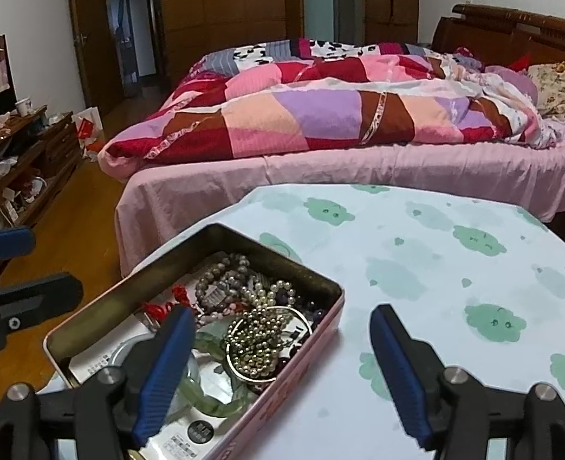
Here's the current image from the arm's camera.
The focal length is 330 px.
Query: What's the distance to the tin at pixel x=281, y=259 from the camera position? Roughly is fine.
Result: The camera is 0.29 metres from the tin at pixel x=281, y=259.
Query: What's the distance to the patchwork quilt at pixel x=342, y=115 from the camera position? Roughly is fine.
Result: The camera is 0.91 metres from the patchwork quilt at pixel x=342, y=115.
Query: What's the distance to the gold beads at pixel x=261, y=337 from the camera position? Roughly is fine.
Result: The camera is 0.23 metres from the gold beads at pixel x=261, y=337.
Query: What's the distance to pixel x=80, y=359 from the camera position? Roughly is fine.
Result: The camera is 0.22 metres from pixel x=80, y=359.
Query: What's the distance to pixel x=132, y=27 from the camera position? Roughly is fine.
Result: The camera is 3.72 metres from pixel x=132, y=27.
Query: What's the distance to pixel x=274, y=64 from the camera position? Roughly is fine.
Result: The camera is 1.12 metres from pixel x=274, y=64.
